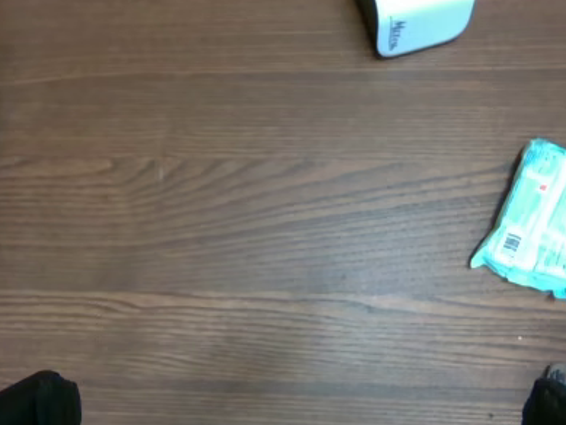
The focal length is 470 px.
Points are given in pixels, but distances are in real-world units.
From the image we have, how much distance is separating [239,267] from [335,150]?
0.447 feet

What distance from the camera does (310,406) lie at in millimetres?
372

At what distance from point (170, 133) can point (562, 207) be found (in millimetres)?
347

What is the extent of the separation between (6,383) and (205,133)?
27.4 cm

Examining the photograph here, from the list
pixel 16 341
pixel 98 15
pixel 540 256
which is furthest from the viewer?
pixel 98 15

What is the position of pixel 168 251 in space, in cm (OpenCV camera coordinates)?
(-10.0, 3.4, 41.6)

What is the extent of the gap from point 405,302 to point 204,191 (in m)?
0.200

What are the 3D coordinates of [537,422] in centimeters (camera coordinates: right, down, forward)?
(5.0, 4.1, 8.8)

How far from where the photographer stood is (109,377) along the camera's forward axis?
388 millimetres

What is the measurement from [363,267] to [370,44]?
0.218m

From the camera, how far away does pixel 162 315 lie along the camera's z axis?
400 millimetres

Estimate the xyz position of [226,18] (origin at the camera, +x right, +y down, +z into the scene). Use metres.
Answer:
(-0.056, -0.193, 0.480)

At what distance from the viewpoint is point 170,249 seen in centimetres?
41.6

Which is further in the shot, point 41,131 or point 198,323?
point 41,131

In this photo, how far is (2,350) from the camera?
1.311 feet

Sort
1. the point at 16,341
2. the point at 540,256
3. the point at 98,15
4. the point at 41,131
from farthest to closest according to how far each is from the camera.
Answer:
the point at 98,15
the point at 41,131
the point at 16,341
the point at 540,256

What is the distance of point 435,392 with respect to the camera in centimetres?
36.9

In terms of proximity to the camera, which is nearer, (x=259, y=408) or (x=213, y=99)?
(x=259, y=408)

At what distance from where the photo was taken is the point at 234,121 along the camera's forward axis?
17.61 inches

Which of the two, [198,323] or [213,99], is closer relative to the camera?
[198,323]

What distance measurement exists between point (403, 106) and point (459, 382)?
246mm

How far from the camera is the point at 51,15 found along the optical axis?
49.5 centimetres

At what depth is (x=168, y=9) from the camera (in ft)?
1.599
